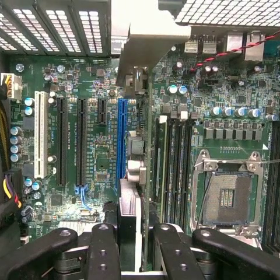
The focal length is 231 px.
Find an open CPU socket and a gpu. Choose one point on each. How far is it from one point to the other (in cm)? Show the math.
Open CPU socket: at (226, 198), depth ≈ 24.6 cm
Gpu: at (128, 207), depth ≈ 12.3 cm
Gap in the image plane ≈ 11.5 cm
Depth gap = 24.6 − 12.3 = 12.3 cm
Straight-line distance = √(gap in the image plane² + depth gap²) = √(11.5² + 12.3²) = 16.8 cm
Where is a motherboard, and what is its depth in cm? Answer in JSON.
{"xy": [93, 175], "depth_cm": 24.1}
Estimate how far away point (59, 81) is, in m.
0.233
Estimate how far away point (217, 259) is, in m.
0.096
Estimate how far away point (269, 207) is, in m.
0.244
